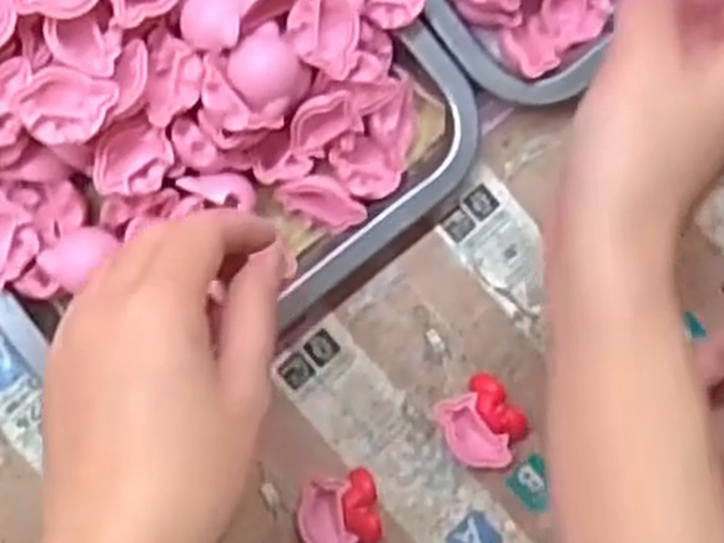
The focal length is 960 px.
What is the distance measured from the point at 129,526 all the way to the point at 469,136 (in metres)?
0.224

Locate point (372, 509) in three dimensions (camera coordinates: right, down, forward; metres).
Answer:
(0.004, 0.097, 0.405)

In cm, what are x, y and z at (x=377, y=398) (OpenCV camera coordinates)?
(0.6, 5.4, 41.9)

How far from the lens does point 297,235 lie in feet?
1.352

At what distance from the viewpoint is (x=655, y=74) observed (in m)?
0.282

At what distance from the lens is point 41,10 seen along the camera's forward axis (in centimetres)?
34.0

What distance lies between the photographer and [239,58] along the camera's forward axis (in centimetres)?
36.3

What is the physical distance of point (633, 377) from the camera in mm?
275

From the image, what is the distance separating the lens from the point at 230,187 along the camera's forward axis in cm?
38.3

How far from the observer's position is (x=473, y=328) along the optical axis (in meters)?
0.427

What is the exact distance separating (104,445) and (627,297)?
0.151m

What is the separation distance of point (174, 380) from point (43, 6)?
160mm

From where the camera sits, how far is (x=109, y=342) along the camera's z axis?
0.877ft

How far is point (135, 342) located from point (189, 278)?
25 millimetres

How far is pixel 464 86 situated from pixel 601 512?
0.197 m

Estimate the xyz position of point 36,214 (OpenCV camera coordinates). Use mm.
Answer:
(-129, -23, 375)

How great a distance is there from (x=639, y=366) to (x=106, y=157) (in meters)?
0.212

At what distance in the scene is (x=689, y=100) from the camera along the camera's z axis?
0.279m
